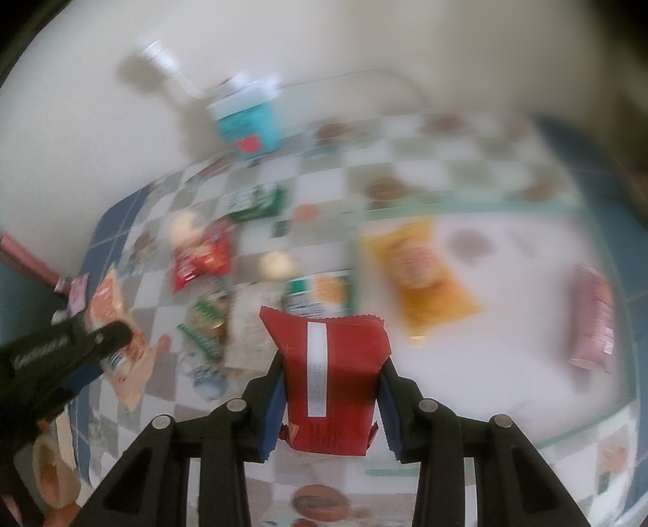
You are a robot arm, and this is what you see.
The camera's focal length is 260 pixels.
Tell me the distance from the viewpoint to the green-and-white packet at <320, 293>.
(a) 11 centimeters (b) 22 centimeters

(b)

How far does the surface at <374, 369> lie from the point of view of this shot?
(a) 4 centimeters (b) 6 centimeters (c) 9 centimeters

(c)

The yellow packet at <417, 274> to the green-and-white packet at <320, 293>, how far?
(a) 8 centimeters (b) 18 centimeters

(a)

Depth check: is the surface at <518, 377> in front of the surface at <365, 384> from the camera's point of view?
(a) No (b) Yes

(a)

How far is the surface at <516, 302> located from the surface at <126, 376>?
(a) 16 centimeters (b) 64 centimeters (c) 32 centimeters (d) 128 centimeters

(c)

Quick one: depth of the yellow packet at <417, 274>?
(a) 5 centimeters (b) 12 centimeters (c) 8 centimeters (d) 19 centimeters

(d)

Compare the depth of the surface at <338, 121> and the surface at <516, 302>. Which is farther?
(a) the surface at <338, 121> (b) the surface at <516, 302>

(a)

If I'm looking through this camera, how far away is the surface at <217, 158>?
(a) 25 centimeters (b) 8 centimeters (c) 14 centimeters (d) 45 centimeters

(d)

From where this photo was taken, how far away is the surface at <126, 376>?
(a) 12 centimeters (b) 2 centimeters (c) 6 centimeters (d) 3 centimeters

(a)

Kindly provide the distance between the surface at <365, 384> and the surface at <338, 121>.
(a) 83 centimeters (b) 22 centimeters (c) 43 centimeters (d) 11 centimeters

(c)

